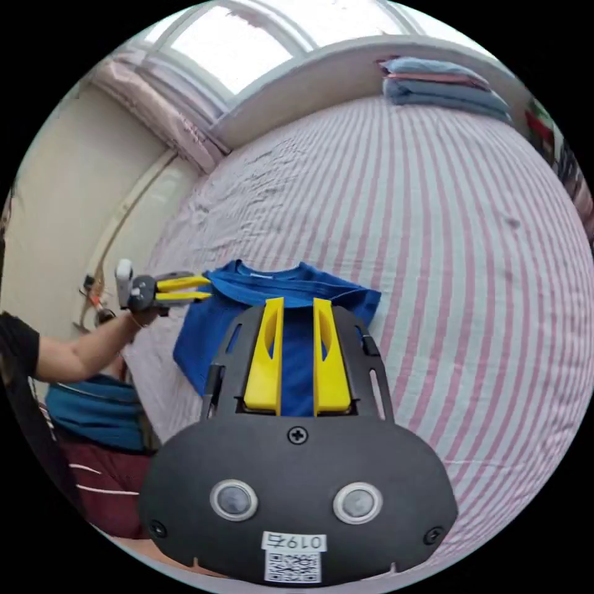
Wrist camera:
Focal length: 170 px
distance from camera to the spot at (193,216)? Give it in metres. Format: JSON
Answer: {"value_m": 1.109}
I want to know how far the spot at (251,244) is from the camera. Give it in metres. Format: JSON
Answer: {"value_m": 0.519}
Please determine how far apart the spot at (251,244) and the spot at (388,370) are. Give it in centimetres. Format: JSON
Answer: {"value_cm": 49.7}
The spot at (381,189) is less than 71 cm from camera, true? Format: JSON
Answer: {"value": true}
